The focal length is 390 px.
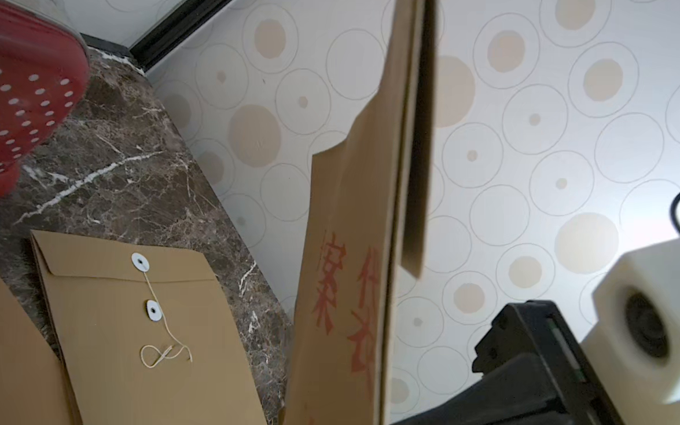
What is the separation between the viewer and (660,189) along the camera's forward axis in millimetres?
624

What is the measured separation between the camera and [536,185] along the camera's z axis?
0.67 metres

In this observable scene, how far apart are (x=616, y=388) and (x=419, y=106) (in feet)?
0.43

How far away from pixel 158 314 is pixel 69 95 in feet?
0.82

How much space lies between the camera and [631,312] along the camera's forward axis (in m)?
0.10

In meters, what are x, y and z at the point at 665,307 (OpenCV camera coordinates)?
(0.084, 0.023, 0.091)

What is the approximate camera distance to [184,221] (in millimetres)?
615

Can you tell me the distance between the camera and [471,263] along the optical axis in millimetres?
713

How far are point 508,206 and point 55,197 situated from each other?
0.65m

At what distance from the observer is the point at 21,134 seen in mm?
332

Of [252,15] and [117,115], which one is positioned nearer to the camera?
[117,115]

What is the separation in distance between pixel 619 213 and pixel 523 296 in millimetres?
209

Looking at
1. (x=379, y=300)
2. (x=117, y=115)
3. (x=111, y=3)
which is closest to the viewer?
(x=379, y=300)

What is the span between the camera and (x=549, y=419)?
0.437 ft

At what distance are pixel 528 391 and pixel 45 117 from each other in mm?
380

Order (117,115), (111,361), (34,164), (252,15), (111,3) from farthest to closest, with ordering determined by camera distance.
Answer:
(252,15) → (111,3) → (117,115) → (34,164) → (111,361)

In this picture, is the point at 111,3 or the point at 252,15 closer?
the point at 111,3

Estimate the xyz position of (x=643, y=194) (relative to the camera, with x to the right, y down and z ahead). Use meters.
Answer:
(0.518, -0.028, 0.630)

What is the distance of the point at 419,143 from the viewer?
96 millimetres

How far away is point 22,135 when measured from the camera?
332mm

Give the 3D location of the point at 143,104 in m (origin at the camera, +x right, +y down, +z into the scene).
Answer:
(-0.311, -0.157, 0.679)

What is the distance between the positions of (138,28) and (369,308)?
2.592 ft

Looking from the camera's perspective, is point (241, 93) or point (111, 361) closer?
point (111, 361)
